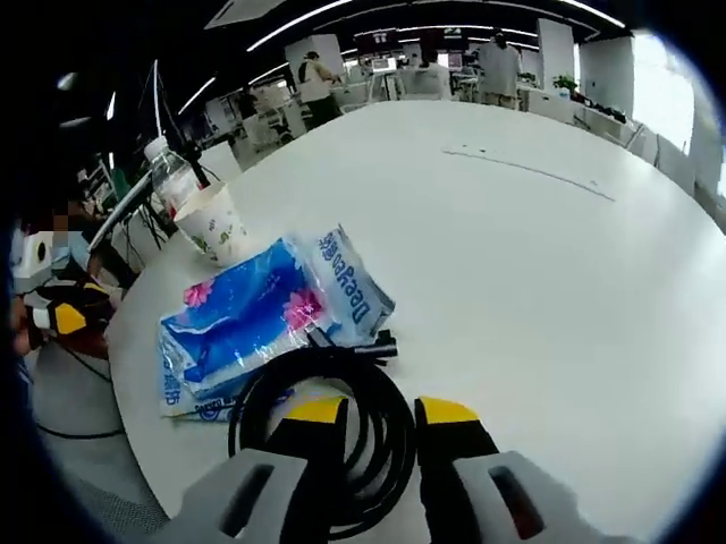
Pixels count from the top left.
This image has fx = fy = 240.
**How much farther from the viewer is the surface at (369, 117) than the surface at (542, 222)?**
39.6 centimeters more distance.

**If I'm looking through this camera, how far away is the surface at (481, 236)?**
That's 19.6 centimeters.

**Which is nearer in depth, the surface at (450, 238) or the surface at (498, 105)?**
That's the surface at (450, 238).

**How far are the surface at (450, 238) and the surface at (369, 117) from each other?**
roughly 61.0 centimeters

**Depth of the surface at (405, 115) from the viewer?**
Roughly 55.1 centimeters from the viewpoint.

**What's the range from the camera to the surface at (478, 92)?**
About 185.1 centimeters from the camera.

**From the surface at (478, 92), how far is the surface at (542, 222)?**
Around 284.7 centimeters.

